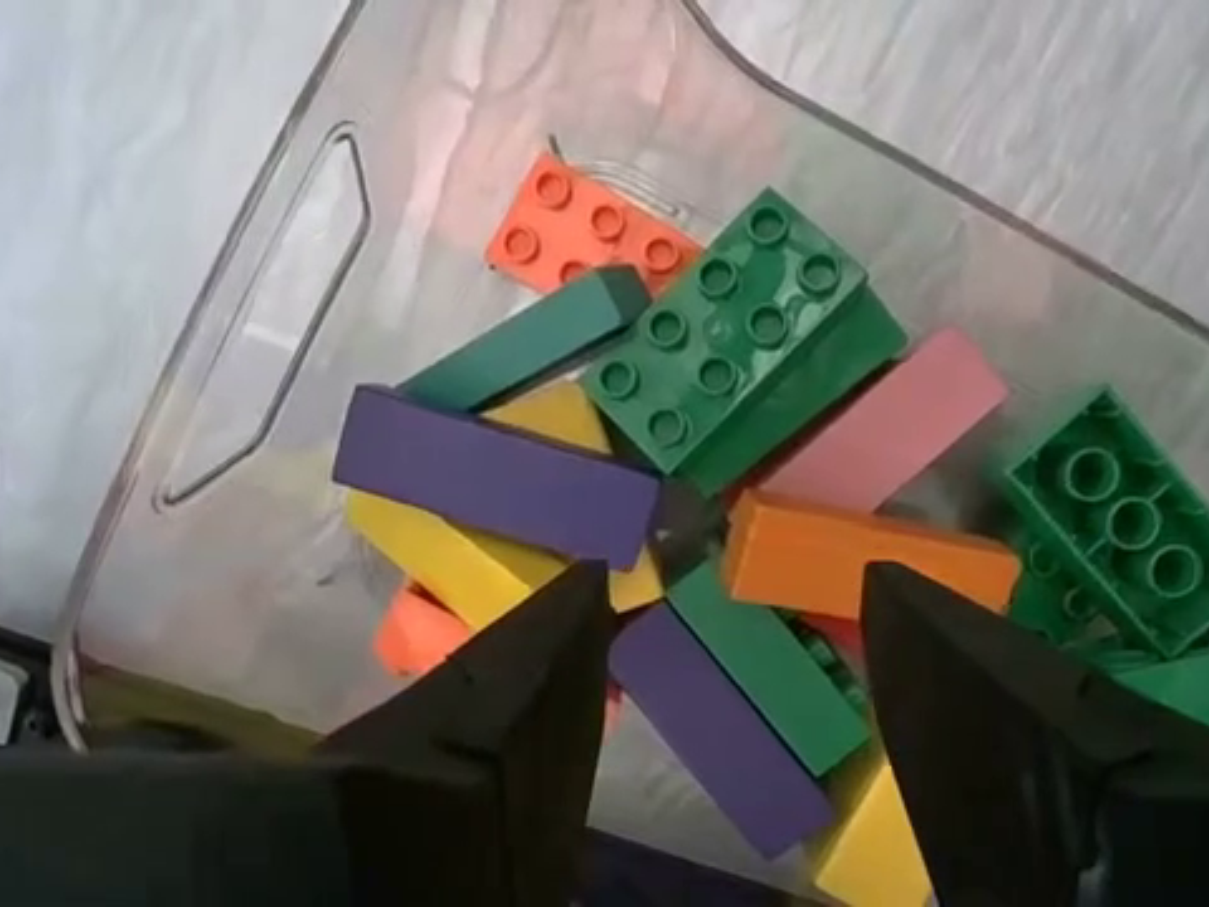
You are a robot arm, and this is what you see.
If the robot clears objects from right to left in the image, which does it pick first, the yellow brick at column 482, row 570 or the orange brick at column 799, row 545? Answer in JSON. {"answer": "the orange brick"}
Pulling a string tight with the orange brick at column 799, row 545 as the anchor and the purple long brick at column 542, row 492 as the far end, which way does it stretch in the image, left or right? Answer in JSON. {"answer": "left"}
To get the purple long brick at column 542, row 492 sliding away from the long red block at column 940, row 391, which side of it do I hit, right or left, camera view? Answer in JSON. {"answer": "right"}
